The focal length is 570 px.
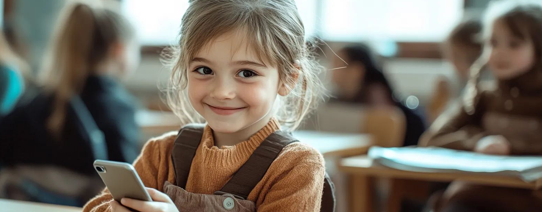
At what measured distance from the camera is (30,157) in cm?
215

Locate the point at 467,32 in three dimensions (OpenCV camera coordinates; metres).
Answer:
(1.04, -0.39, 3.01)

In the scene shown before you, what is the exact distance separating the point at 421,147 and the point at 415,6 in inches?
86.0

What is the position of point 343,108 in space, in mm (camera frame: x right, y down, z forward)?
(421, 12, 3315)

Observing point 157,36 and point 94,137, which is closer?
point 94,137

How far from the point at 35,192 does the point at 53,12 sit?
3862mm

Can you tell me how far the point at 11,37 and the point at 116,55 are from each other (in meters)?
2.30

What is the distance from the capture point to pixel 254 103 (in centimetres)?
99

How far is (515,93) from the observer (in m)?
2.18

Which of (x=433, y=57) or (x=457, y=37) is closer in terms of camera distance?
(x=457, y=37)

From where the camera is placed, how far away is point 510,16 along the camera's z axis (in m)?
2.17

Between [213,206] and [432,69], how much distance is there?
3.24 m

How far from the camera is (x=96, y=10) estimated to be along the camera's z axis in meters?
2.33

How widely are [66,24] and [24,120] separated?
42 cm

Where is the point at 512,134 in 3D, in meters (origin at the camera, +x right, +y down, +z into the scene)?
(0.90, 0.11, 2.14)

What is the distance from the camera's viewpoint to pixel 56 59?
230 centimetres

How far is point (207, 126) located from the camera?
1.08 metres

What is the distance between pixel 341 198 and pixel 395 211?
50 centimetres

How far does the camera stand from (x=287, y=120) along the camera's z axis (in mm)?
1215

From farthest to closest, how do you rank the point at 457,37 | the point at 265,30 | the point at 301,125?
the point at 457,37, the point at 301,125, the point at 265,30

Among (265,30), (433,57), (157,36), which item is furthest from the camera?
(157,36)

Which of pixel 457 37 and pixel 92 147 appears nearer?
pixel 92 147

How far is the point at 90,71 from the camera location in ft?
7.61
